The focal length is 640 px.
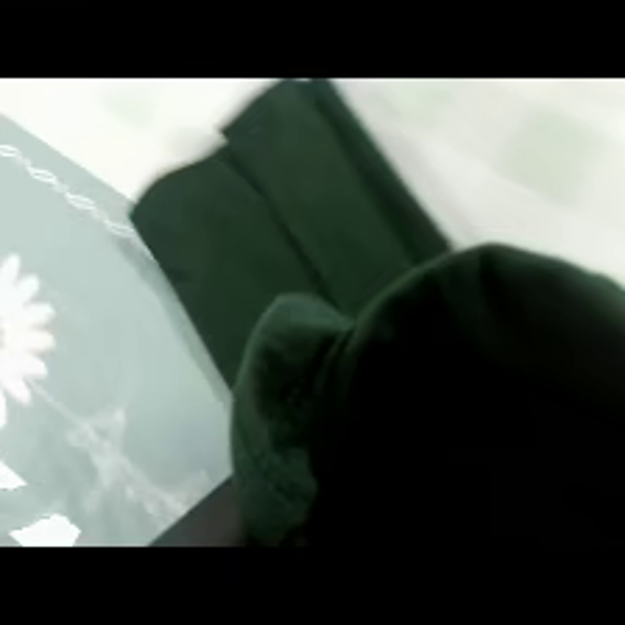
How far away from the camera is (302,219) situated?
0.353 meters

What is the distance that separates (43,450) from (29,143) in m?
0.204

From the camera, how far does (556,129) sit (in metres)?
0.313

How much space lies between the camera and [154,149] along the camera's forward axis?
0.395m

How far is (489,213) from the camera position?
32.1 cm

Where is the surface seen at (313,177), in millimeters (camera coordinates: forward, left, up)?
(352, -23, 94)

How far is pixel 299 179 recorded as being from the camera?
0.355 m

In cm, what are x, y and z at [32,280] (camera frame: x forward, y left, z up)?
(42.5, 15.9, 4.4)

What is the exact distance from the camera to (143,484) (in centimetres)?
39.3

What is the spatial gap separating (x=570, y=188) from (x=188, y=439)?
0.246 m

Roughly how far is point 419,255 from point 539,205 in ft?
0.201

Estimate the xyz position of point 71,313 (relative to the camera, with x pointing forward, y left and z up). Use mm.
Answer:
(414, 130, 22)

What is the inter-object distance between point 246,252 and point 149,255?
2.60 inches

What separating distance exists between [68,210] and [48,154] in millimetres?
41

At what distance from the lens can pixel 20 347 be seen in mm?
428

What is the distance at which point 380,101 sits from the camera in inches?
13.46

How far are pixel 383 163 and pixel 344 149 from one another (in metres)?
0.023

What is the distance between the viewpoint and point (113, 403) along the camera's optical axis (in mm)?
402
